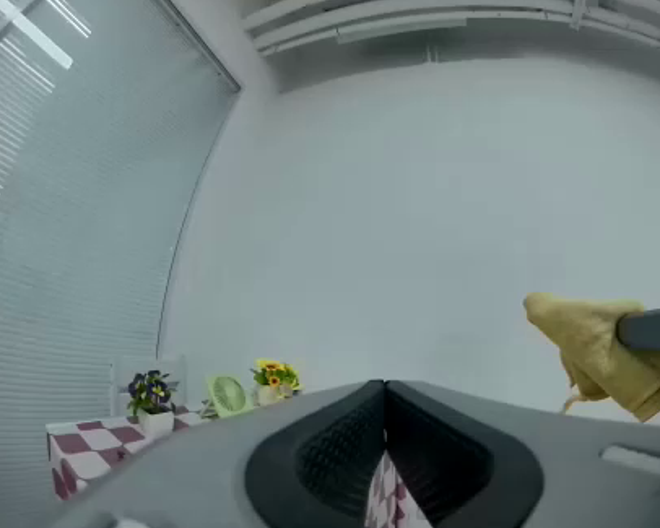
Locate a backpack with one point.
Not in this picture.
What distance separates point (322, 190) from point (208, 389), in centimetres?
91.9 centimeters.
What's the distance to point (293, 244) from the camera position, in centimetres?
113.7 centimeters.
